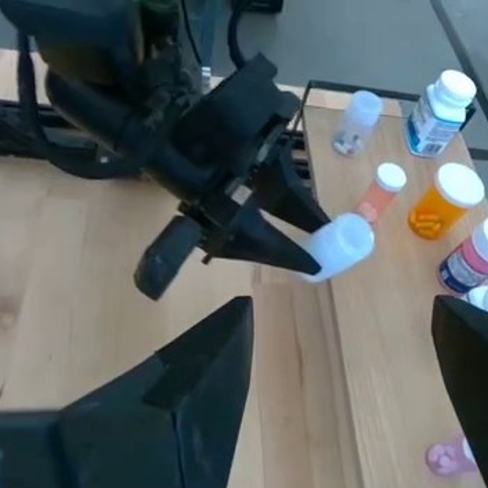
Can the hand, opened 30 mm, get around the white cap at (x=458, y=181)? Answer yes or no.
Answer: no
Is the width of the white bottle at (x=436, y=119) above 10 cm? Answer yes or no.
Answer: no
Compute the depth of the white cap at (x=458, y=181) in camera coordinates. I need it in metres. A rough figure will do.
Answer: 0.39 m
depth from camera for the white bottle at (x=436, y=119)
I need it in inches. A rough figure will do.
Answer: 18 in
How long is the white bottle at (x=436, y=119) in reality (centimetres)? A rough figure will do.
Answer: 9 cm
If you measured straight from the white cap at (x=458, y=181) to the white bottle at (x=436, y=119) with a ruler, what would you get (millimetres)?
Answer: 91 mm
